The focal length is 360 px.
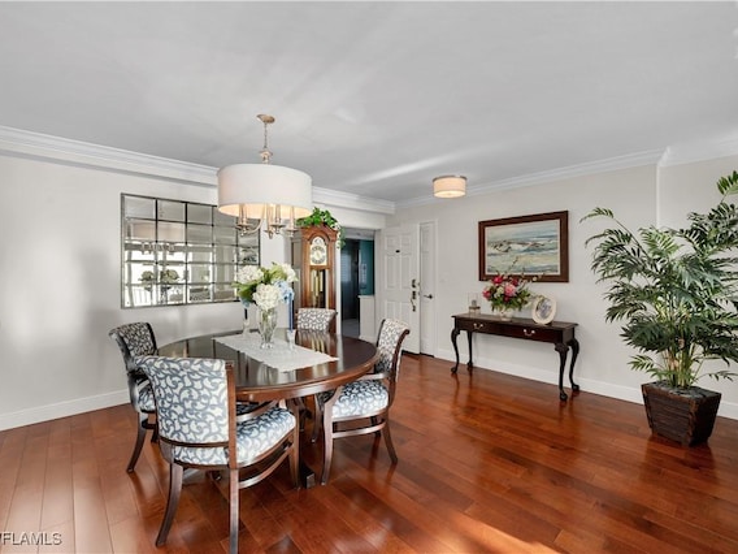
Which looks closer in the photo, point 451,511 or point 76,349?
point 451,511

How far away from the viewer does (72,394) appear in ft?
11.1

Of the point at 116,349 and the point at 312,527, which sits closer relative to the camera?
the point at 312,527

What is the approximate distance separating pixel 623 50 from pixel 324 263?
3.50 meters

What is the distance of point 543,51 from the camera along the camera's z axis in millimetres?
1782

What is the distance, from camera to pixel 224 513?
197 cm

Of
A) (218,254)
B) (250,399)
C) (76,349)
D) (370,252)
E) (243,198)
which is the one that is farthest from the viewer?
(370,252)

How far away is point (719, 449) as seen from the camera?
8.18 ft

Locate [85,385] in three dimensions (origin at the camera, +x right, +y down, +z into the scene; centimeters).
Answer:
(-257, 99, 345)

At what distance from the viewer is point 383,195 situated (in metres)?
5.23

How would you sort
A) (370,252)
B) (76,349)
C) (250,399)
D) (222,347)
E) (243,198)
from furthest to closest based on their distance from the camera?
(370,252)
(76,349)
(222,347)
(243,198)
(250,399)

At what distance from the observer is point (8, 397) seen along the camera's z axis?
3.12 m

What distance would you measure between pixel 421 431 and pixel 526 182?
3.02m

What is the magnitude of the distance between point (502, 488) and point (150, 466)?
2.25 meters

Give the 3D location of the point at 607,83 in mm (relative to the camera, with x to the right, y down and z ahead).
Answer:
(1416, -1142, 2083)

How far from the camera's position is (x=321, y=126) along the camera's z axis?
276 cm

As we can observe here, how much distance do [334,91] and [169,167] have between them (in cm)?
220

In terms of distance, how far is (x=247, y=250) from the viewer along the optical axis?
433cm

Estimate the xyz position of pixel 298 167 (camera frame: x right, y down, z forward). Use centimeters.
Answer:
(-72, -113, 379)

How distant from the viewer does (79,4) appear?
1.56 meters

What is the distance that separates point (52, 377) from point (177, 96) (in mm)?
2708

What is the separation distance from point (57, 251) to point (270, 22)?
295cm
